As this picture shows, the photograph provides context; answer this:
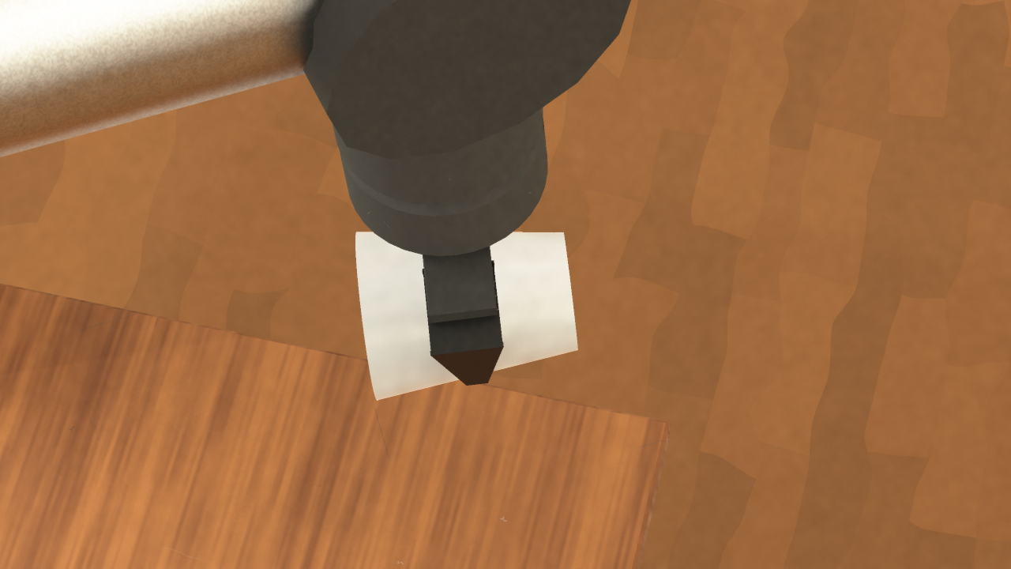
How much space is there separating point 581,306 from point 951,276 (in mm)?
280

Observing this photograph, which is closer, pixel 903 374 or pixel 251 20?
pixel 251 20

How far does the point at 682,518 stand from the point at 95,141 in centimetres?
54.8

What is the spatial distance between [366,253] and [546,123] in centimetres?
117.0

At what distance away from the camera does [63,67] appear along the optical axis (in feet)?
2.692

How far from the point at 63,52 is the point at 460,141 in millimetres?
151

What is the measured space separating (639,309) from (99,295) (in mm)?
406

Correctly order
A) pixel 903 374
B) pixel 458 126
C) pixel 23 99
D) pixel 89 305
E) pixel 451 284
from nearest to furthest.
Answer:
pixel 23 99, pixel 458 126, pixel 451 284, pixel 89 305, pixel 903 374

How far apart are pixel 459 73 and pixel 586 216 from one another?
132.8cm

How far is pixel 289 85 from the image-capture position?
2.270m

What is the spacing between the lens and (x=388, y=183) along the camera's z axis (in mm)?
978

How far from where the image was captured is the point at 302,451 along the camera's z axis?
4.567 ft

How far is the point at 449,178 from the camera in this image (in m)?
0.970

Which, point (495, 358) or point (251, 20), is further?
point (495, 358)

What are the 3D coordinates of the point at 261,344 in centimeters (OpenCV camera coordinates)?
(-11.9, 3.0, 142.0)

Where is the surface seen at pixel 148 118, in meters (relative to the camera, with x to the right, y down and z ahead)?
(-0.277, -0.129, 2.256)

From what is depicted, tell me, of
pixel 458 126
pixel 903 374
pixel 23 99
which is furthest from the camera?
pixel 903 374

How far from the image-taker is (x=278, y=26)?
85.3cm

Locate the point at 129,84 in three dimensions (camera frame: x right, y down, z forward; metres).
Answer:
(-0.109, -0.058, 0.837)

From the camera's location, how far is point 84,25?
82.0cm

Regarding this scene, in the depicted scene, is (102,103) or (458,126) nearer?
(102,103)

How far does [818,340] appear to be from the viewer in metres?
2.158

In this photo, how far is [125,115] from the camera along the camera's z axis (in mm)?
852
